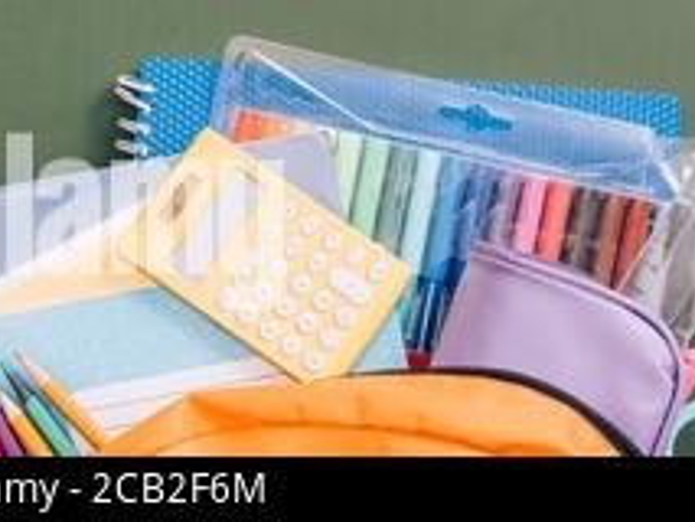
the calculator near <265, 262> distance from viewpoint: 0.959 m
the backpack near <471, 389> distance from viewpoint: 0.880 m
the spiral notebook near <194, 102> distance from viewpoint: 0.991 m
